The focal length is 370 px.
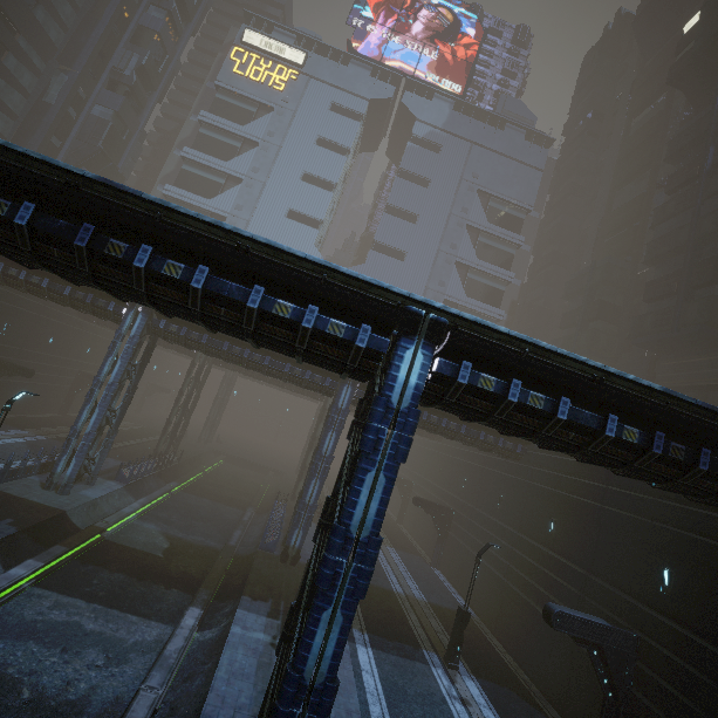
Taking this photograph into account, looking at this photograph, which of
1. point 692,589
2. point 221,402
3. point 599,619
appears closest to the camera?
point 692,589

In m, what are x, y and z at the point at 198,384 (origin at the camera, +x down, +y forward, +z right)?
(2.58, 37.76, -16.24)

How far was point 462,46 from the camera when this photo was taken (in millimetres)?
58424

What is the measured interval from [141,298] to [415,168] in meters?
54.4

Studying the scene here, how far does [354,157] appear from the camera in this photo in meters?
62.6

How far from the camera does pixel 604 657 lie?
14.1 m

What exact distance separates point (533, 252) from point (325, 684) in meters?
66.2

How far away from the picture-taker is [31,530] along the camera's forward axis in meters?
16.9

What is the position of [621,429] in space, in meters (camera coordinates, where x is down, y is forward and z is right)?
(1.78, 9.62, 6.66)

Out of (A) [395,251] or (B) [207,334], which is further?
(A) [395,251]

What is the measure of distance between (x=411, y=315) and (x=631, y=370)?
3939 centimetres

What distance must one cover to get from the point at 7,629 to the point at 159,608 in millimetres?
5129

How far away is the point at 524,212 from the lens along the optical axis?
5678 centimetres

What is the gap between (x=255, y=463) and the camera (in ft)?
165

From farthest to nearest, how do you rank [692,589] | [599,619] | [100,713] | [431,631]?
[431,631] → [599,619] → [692,589] → [100,713]

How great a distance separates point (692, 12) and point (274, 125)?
5701cm

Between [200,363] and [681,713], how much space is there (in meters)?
37.7

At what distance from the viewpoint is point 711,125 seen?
113 feet

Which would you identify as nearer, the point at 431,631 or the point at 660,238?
the point at 431,631

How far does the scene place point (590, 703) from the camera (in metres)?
15.5

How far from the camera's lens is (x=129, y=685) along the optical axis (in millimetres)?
11932

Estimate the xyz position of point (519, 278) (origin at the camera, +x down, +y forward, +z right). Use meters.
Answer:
(-12.51, 57.92, 24.72)
